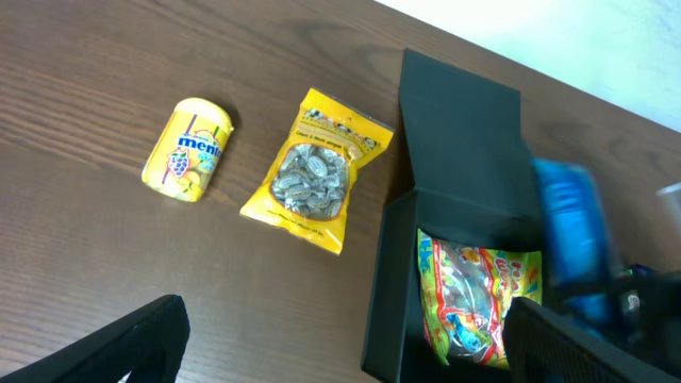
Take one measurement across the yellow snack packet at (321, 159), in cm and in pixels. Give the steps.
Real size ≈ 15.7 cm
Endpoints: (290, 230), (346, 106)
Size in the image = √((346 − 290)² + (230 − 106)²) = 136 px
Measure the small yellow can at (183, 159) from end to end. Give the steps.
Real size ≈ 9.5 cm
Endpoints: (166, 194), (211, 103)
Size in the image = √((211 − 166)² + (194 − 103)²) = 102 px
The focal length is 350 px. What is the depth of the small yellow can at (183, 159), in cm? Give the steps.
Depth = focal length × real size ÷ size in the image = 350 × 9.5 ÷ 102 = 32.6 cm
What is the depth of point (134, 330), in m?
0.074
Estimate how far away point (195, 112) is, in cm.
32.5
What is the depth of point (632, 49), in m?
0.509
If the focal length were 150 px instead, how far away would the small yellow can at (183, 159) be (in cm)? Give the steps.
Depth = focal length × real size ÷ size in the image = 150 × 9.5 ÷ 102 = 14.0 cm
